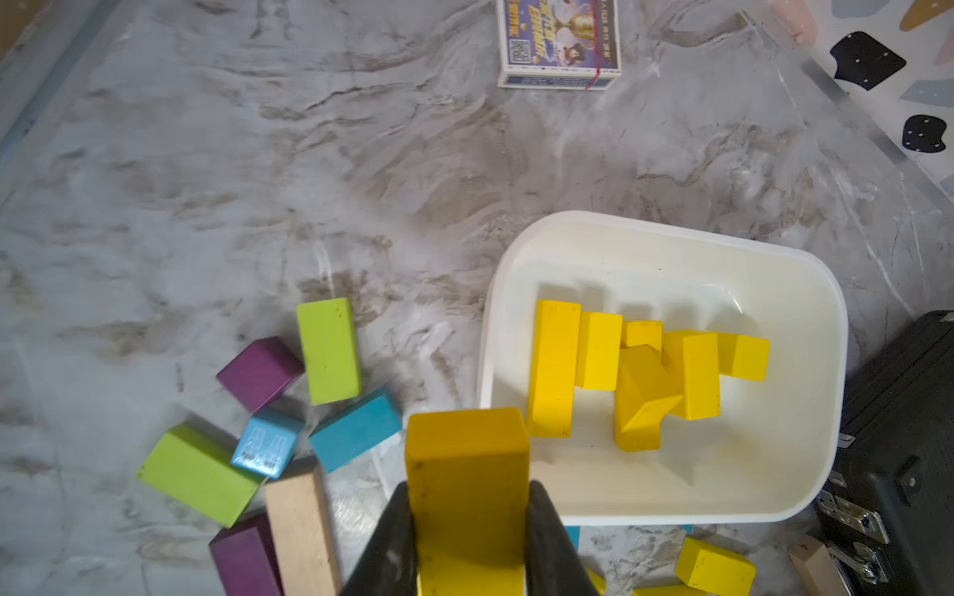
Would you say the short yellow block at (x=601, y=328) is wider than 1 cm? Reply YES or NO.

YES

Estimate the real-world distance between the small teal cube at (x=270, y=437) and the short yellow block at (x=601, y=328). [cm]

21.4 cm

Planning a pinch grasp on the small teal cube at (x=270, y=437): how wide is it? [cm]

2.9 cm

